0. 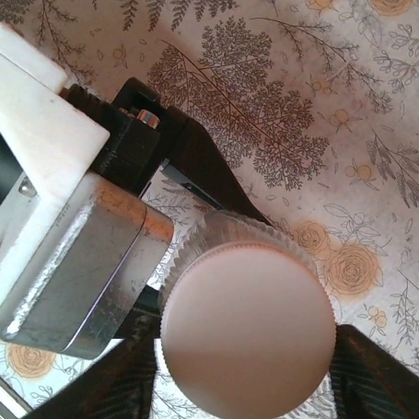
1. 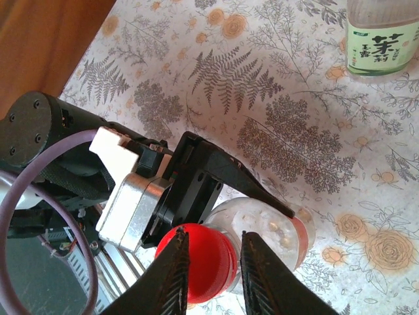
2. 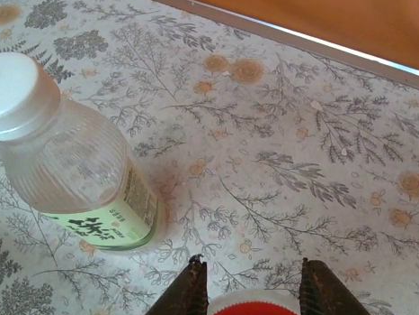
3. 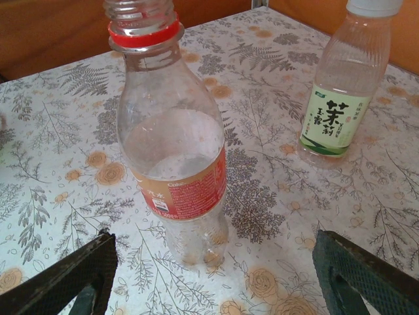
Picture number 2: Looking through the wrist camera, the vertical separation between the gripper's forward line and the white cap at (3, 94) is 3.0 cm up.
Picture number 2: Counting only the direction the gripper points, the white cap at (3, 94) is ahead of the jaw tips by 7.6 cm.
